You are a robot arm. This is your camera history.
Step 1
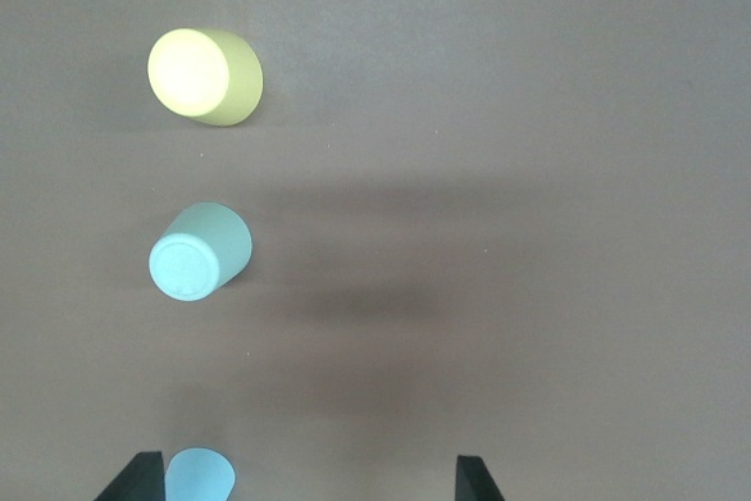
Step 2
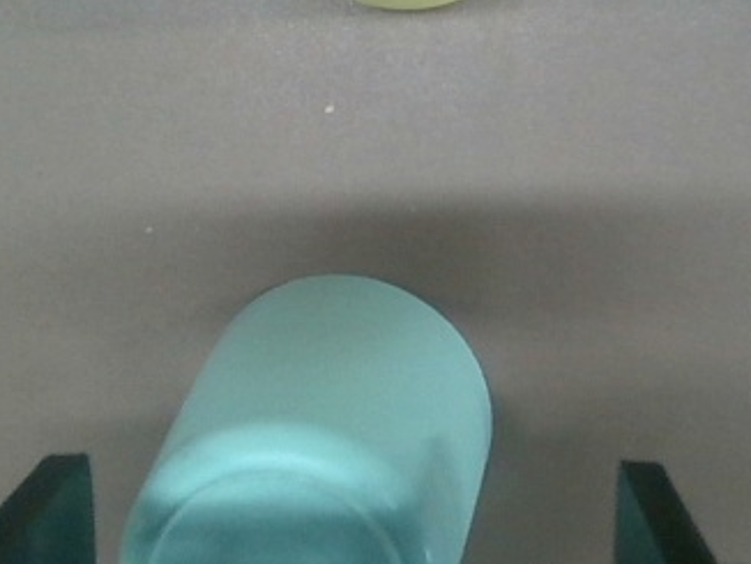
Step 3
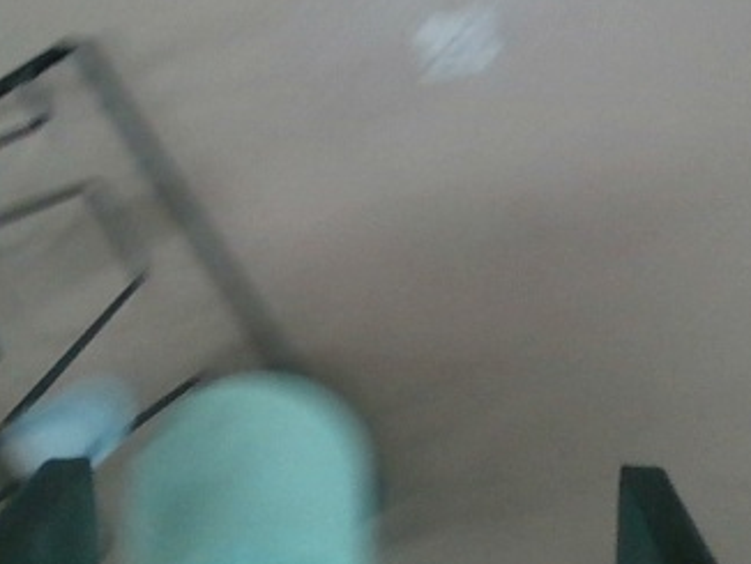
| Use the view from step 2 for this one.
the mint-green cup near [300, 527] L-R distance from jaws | 0.009m left. |
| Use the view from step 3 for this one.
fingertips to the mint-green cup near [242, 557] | 0.045m left, then 0.079m down, then 0.108m forward. |
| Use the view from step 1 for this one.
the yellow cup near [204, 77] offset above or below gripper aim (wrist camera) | 0.182m up. |
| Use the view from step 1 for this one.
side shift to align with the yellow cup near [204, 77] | 0.087m left. |
